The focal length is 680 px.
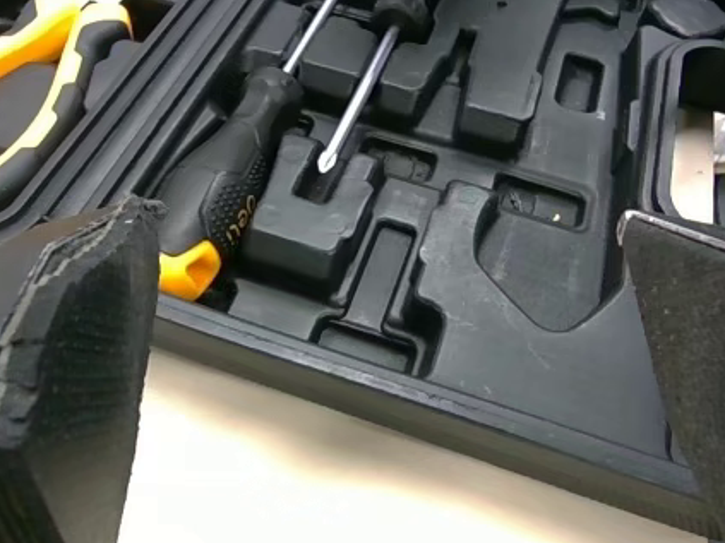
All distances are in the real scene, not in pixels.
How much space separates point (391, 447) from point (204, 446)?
5.0 cm

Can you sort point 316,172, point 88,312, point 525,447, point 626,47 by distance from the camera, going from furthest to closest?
point 626,47
point 316,172
point 525,447
point 88,312

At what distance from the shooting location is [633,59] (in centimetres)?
24.2

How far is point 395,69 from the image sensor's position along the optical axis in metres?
0.22

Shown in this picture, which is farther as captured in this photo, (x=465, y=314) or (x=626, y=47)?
(x=626, y=47)

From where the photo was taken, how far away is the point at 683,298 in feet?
0.28

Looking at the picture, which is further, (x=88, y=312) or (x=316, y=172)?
(x=316, y=172)

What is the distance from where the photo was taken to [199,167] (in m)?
0.18

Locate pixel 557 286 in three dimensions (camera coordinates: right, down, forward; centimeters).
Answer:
(5.7, 0.4, 19.6)

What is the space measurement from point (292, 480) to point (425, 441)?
37 mm

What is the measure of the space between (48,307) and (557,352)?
0.445ft

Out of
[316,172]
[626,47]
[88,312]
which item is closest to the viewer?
[88,312]

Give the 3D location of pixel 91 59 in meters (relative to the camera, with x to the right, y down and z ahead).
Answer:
(-0.086, -0.067, 0.209)

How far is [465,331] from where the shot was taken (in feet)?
0.56

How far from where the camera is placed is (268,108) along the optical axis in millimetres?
204

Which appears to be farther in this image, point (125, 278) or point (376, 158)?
point (376, 158)

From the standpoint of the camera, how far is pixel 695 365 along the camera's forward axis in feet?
0.27

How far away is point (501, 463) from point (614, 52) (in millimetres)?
170

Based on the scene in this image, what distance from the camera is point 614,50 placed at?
0.26 metres

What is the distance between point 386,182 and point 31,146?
10.2 centimetres

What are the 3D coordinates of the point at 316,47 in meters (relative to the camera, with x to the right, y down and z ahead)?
(-0.016, -0.075, 0.224)

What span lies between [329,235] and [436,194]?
4.3 cm

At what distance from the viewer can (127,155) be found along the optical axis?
18.3 cm
